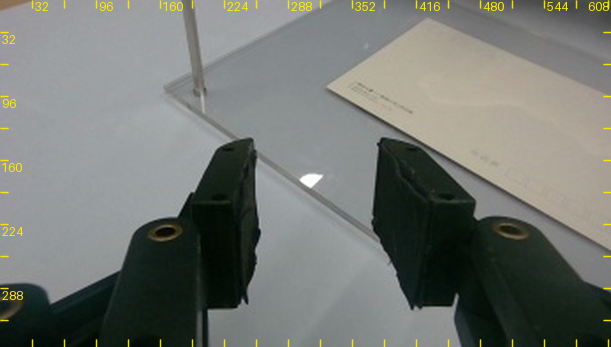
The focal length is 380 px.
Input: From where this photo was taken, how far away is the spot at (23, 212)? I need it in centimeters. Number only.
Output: 16.0
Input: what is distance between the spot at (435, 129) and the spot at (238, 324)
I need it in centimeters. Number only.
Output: 15.3
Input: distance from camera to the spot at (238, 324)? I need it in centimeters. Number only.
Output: 13.7
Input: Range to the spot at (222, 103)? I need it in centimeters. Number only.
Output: 22.2
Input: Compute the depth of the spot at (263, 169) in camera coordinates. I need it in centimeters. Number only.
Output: 19.0
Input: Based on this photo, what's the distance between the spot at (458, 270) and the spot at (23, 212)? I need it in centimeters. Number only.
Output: 17.5
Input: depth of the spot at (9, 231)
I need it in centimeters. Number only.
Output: 15.3
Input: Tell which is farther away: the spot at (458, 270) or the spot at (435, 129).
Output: spot at (435, 129)
